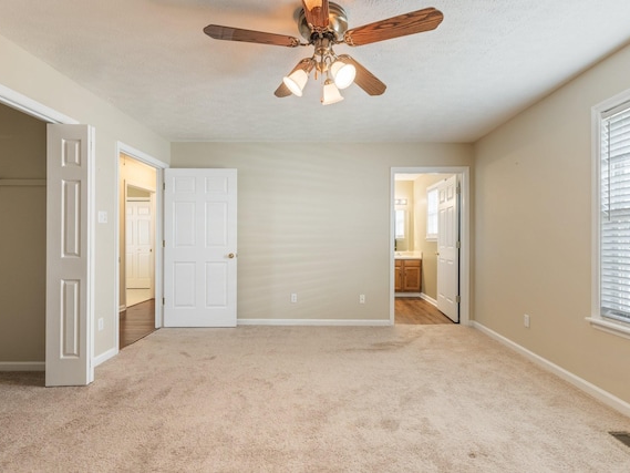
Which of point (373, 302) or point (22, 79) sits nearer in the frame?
point (22, 79)

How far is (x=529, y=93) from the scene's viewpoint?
2986 millimetres

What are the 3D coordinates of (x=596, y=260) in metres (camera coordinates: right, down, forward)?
(2.13, 0.18, 2.48)

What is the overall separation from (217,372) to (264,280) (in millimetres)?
1771

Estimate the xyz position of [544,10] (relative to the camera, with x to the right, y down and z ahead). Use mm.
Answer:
(1315, -1295, 1881)

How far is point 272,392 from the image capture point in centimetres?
256

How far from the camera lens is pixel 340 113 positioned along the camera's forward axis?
3.54m

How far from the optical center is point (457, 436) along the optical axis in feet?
6.49

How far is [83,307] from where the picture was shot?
266cm

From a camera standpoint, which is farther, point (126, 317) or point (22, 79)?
point (126, 317)

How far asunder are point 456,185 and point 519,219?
52.5 inches

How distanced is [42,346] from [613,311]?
4.70 metres

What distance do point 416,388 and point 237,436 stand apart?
4.67 ft

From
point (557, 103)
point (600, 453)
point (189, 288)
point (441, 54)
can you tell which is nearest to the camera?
point (600, 453)

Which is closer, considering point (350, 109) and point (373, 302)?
point (350, 109)

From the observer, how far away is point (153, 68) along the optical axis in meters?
2.62

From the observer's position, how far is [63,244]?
267 centimetres

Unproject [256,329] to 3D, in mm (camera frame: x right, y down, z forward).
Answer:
(-768, 1222, 4368)

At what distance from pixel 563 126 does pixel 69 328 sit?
441 cm

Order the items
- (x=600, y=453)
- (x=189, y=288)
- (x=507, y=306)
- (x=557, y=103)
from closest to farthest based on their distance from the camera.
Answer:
(x=600, y=453)
(x=557, y=103)
(x=507, y=306)
(x=189, y=288)

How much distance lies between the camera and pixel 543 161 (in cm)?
308

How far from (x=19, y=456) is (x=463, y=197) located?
4888mm

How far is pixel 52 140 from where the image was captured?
2.68 m
